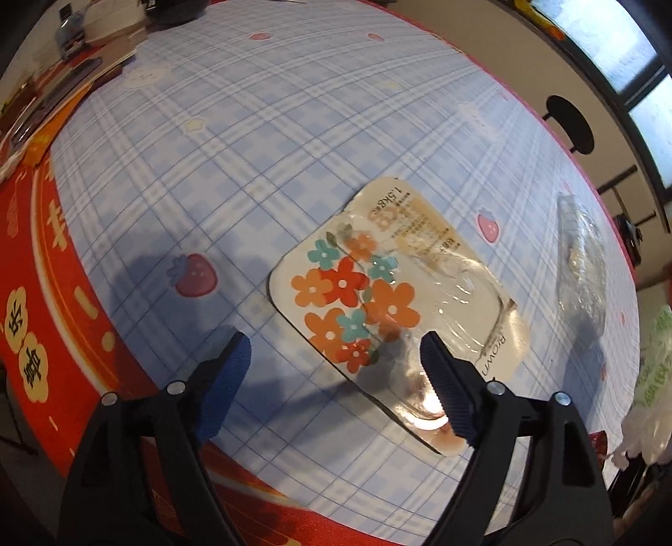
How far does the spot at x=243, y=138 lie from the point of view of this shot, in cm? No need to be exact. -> 16 cm.
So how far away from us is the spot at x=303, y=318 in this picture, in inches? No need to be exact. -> 5 in.
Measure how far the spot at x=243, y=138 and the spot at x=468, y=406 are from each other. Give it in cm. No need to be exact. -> 19 cm.
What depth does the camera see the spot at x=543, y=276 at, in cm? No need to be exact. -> 18 cm.
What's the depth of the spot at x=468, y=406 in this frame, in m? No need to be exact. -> 0.06 m.
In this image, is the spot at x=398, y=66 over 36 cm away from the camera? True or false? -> False.
